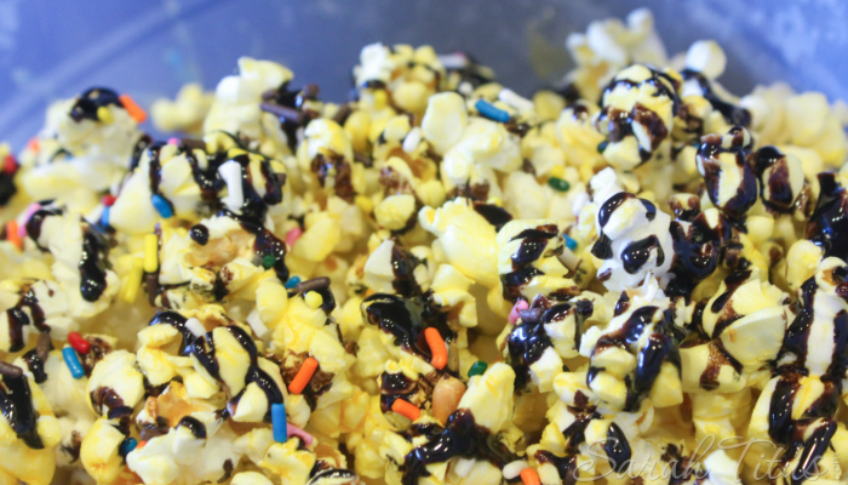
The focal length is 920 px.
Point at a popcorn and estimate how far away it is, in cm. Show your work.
Location: (628, 235)
Edge pixels: (606, 169), (643, 279)
Apparent size = √((643 - 606)² + (279 - 169)²) = 116 px
Physical size ≈ 2.6 cm
Depth = focal length × physical size / apparent size = 920 × 2.6 / 116 = 20.6 cm
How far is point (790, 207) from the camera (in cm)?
23.2
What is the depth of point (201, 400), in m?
0.204
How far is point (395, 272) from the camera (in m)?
0.226
